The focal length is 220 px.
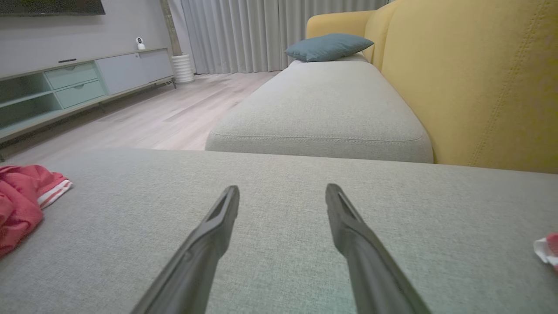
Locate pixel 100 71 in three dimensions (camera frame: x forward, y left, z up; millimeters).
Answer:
(1891, 1630, 935)

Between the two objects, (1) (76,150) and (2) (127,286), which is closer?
(2) (127,286)

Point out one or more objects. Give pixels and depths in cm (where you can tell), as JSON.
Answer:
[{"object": "garment", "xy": [22, 200]}, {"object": "blue pillow", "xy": [328, 47], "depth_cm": 137.4}]

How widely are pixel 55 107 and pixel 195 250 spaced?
2.426 meters

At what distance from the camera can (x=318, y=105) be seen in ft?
1.851

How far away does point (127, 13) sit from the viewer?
240.7 cm

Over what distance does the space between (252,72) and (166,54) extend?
52.24 inches

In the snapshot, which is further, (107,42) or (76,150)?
(107,42)

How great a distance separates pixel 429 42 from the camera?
22.26 inches

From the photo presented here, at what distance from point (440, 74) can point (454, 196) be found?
1.354 ft

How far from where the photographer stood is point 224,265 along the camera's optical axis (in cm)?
17.1

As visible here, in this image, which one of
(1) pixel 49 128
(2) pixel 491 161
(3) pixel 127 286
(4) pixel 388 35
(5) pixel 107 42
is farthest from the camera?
(5) pixel 107 42

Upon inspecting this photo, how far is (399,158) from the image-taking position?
45.0 centimetres

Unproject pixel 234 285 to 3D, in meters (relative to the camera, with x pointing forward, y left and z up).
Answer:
(0.156, 0.033, -0.081)

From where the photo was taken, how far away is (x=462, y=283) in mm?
143

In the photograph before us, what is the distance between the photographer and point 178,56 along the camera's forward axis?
2918 mm

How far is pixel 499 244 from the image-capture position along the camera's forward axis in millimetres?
167

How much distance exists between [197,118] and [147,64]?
4.306 ft
